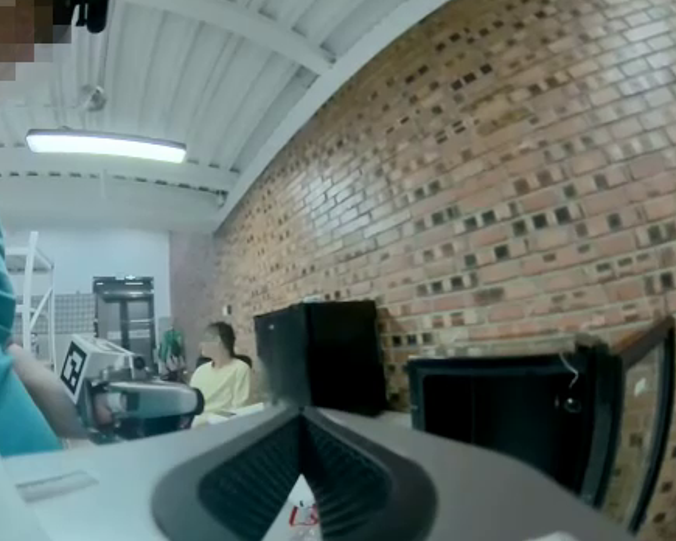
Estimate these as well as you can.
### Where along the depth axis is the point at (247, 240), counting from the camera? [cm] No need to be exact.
196cm

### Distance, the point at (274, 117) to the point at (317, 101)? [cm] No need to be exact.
66cm

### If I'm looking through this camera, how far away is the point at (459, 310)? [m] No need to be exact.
0.76m

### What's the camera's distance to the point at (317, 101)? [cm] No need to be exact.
136cm

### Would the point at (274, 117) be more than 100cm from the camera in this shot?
Yes

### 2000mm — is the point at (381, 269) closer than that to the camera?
Yes

